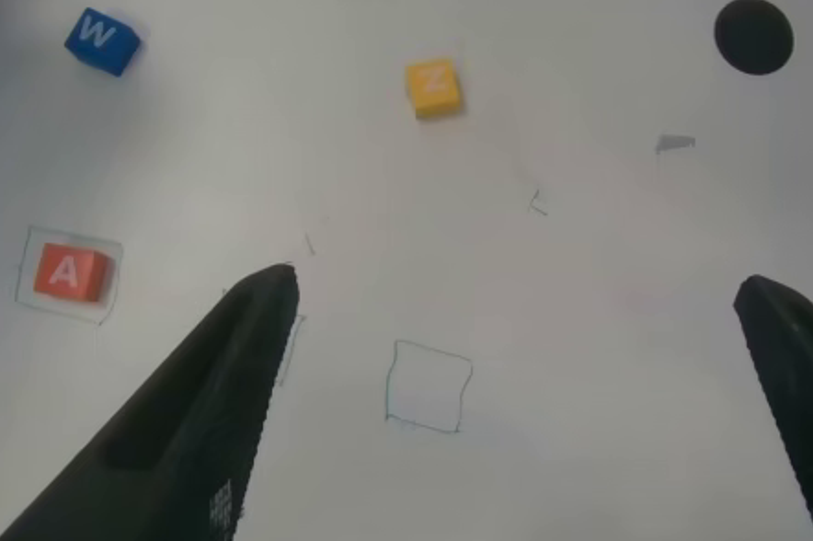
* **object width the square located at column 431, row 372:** 4.7 centimetres
